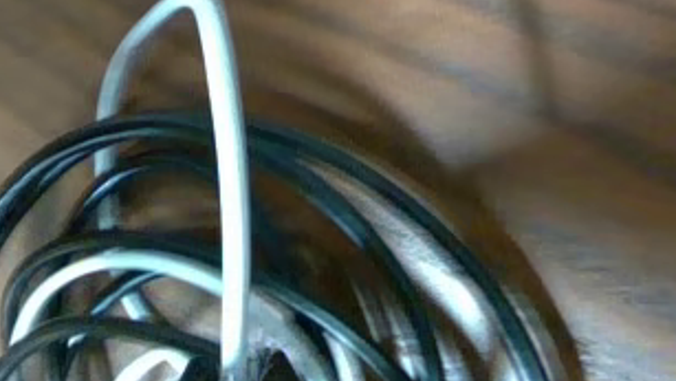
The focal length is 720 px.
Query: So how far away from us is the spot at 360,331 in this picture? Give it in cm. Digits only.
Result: 12.9
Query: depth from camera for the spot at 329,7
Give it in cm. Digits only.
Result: 12.8
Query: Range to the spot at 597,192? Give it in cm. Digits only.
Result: 11.6
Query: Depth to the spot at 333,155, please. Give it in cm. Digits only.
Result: 12.6
